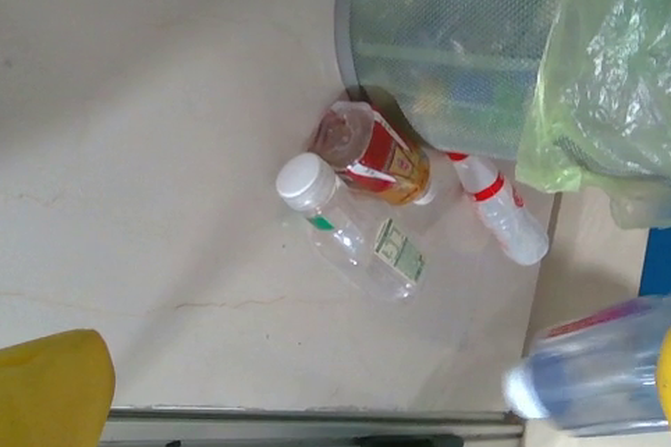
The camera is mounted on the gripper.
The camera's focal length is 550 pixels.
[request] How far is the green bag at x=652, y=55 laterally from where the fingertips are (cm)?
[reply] right: 13.3 centimeters
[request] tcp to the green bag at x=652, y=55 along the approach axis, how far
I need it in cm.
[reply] 19.2 centimeters
